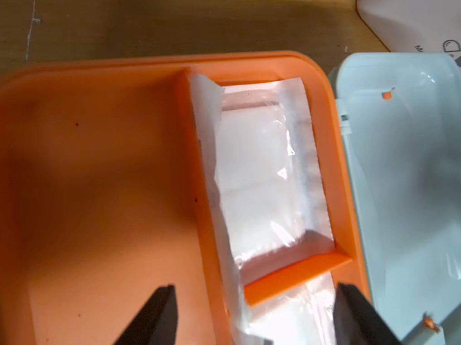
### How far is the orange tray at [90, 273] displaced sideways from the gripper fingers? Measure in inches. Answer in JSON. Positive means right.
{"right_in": -2.8}

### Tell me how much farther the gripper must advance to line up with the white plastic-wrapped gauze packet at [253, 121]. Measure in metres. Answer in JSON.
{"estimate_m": 0.089}

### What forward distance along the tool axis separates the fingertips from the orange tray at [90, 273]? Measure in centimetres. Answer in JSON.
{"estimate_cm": 3.0}

